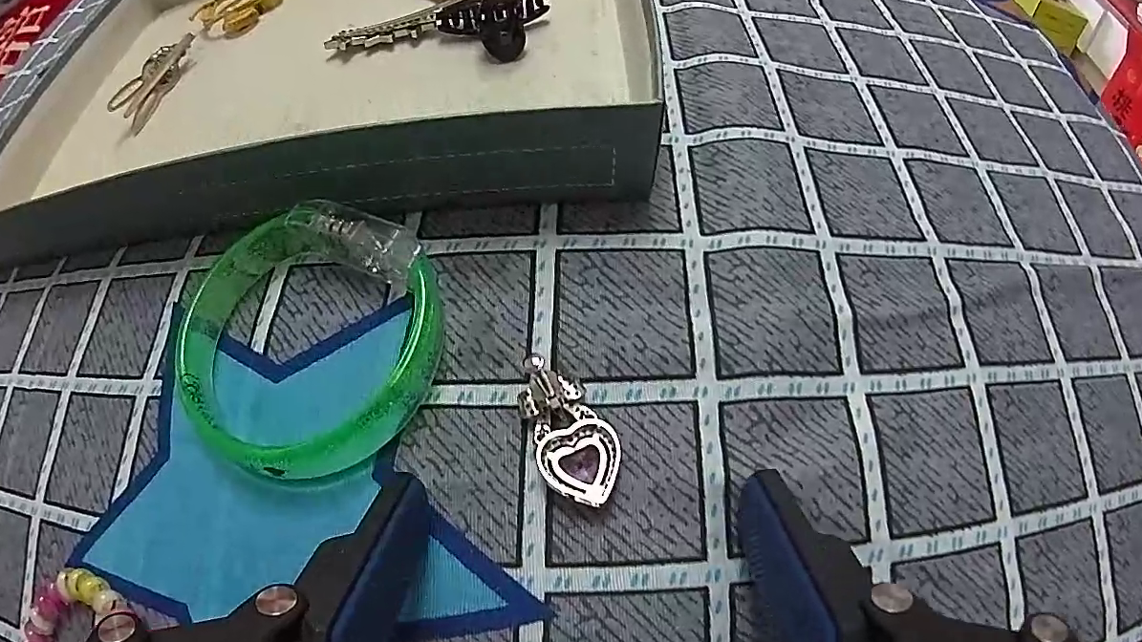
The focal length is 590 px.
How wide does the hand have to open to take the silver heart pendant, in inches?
0.8 inches.

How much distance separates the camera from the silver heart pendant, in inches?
5.0 inches.

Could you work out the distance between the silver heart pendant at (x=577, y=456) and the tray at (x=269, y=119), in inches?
6.6 inches.

